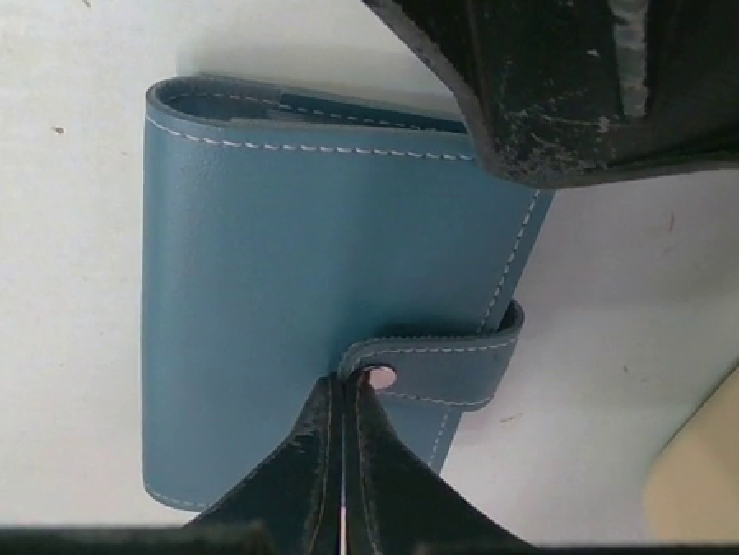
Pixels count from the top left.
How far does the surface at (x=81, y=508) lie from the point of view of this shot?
Its depth is about 20.0 centimeters.
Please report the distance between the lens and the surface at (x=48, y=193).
Looks like 13.3 centimeters.
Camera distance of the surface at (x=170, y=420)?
I'd estimate 15.4 centimeters.
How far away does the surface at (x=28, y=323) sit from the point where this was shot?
Around 15.3 centimeters.
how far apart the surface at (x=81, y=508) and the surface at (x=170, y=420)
Around 7.0 centimeters, point to point.
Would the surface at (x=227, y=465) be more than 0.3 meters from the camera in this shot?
No
